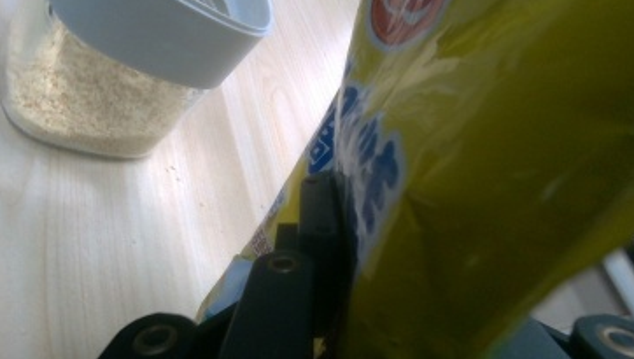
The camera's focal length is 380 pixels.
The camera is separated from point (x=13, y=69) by 15.9 cm.
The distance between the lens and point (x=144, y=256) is 18.0 cm.
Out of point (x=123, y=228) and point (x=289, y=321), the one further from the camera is point (x=123, y=228).
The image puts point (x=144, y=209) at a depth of 19.1 cm.
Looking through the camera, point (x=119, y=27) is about 12.4 cm away.
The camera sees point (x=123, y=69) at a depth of 14.2 cm.
